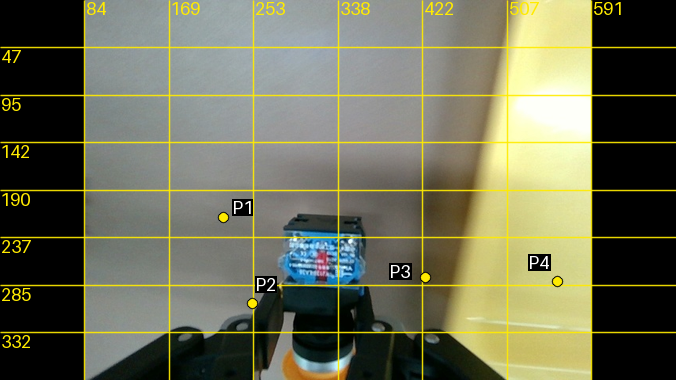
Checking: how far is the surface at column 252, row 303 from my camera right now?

It's about 21.7cm away.

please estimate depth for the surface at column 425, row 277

About 21.3cm.

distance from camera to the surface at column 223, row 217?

Approximately 20.3cm.

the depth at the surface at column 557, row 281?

It's 21.4cm away.

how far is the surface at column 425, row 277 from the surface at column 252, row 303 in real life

Straight line: 12.3cm.

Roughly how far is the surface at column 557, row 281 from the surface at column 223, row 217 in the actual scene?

Roughly 23.6cm in a straight line.

